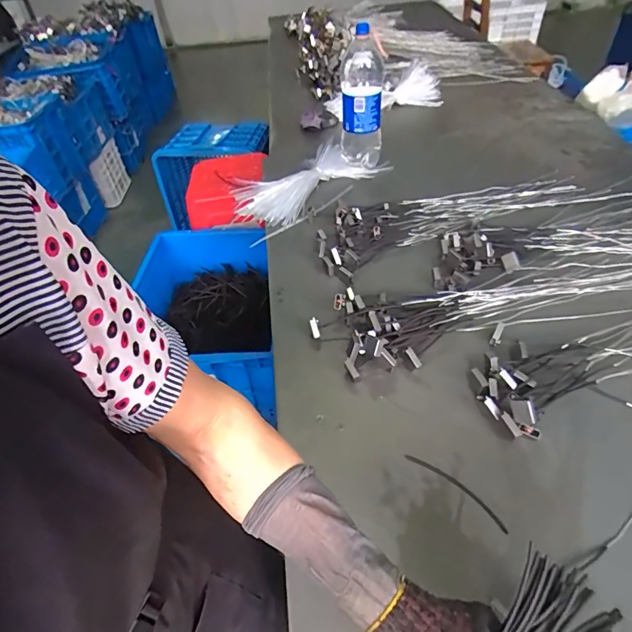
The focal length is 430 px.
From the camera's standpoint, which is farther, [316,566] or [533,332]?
[533,332]

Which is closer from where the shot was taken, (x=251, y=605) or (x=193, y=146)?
(x=251, y=605)

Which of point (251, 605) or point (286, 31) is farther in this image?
point (286, 31)

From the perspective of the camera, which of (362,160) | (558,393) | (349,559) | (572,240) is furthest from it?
(362,160)

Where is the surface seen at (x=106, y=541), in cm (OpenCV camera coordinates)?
(-11.9, 12.8, 24.5)

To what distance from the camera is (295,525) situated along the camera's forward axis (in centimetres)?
37.1

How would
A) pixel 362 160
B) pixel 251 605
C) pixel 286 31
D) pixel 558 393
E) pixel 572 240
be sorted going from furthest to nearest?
pixel 286 31, pixel 362 160, pixel 572 240, pixel 558 393, pixel 251 605

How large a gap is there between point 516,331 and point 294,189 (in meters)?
0.63

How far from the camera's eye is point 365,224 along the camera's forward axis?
3.162 ft

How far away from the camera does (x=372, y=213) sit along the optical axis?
3.245 ft

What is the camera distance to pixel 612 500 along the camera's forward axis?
531mm

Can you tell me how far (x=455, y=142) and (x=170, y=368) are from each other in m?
1.33

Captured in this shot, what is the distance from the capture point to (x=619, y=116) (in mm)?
1263

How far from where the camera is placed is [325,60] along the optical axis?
1.61 metres

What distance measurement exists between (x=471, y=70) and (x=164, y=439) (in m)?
1.77

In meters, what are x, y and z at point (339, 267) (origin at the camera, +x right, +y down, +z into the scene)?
(0.046, -0.097, 0.858)

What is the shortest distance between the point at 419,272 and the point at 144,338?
65.6 cm

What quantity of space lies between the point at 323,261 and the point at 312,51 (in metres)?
1.14

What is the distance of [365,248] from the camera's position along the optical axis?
0.93 meters

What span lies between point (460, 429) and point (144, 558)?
1.522ft

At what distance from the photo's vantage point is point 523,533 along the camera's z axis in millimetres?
513

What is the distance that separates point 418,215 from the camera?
3.253 ft

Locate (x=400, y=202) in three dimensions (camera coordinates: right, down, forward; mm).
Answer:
(202, -272, 1035)
